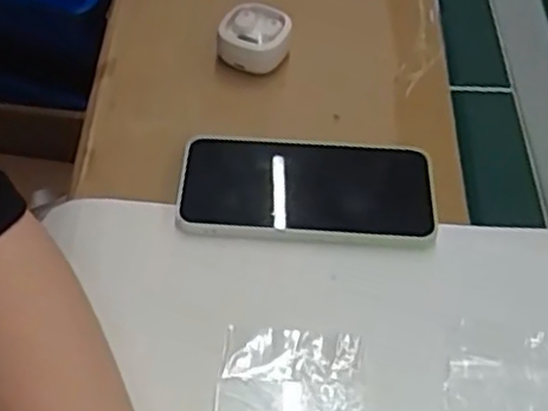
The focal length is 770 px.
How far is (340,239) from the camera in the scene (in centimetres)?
47.1

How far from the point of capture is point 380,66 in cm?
58.4

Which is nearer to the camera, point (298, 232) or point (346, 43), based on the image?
point (298, 232)

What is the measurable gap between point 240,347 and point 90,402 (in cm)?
10.4

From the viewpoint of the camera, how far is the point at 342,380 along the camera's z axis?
16.43 inches

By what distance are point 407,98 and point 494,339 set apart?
0.199m

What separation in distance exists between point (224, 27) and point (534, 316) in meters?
0.286

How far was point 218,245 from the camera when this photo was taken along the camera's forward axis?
468 millimetres

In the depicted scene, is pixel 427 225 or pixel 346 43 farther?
pixel 346 43

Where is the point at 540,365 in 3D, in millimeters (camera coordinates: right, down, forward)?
(145, 88, 435)

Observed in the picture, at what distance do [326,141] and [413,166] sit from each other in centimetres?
6.0

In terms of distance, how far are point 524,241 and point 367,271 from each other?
0.102 meters

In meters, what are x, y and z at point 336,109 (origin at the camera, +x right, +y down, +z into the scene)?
(0.043, -0.068, 0.554)

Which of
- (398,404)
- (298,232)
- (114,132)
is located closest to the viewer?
(398,404)

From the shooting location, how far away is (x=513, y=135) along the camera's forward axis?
0.560 metres

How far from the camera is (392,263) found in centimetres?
46.5

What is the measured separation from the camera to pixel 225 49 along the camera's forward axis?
56.0cm

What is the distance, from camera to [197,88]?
0.558m

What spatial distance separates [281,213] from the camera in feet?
1.546

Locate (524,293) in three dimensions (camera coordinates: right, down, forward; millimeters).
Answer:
(144, 51, 459)

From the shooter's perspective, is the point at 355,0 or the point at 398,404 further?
the point at 355,0

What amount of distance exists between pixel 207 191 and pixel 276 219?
0.046 metres

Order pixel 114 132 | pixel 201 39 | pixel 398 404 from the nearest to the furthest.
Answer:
pixel 398 404 → pixel 114 132 → pixel 201 39
